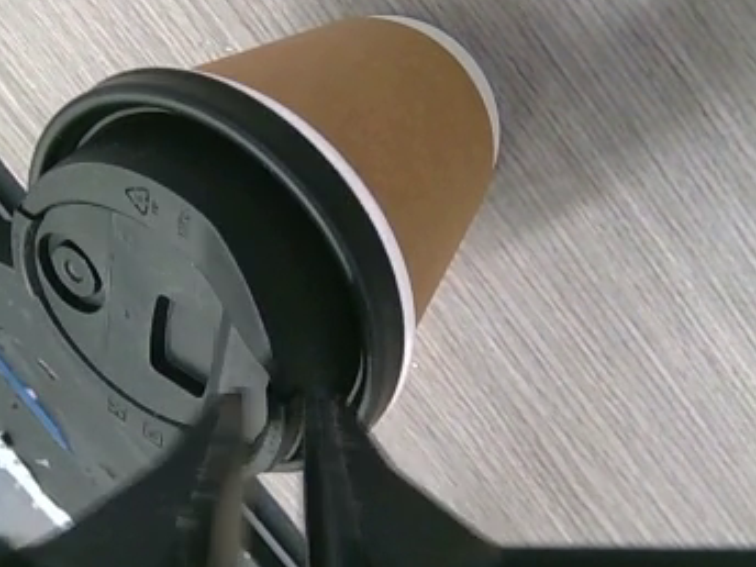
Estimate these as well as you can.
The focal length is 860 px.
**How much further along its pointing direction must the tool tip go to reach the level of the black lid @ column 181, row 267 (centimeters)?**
2.1 cm

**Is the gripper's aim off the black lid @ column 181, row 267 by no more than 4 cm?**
yes

